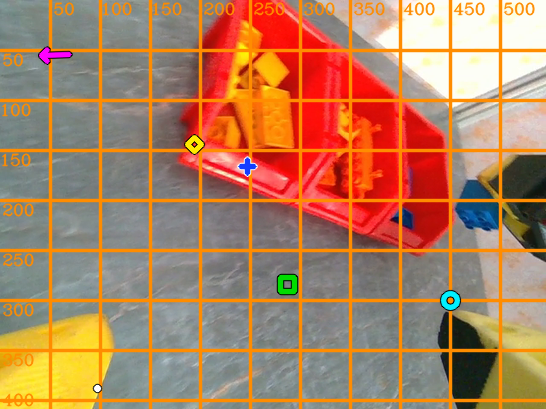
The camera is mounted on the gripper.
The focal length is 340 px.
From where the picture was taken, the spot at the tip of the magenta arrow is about 9.9 inches away.
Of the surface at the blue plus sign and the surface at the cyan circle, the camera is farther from the surface at the cyan circle.
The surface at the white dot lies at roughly 3.6 inches from the camera.
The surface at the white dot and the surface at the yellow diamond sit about 7.9 inches from each other.
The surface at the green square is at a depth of 13.6 inches.
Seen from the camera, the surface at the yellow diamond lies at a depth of 10.5 inches.
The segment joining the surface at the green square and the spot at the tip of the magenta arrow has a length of 11.4 inches.
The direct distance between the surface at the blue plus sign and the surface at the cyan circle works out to 17.6 inches.
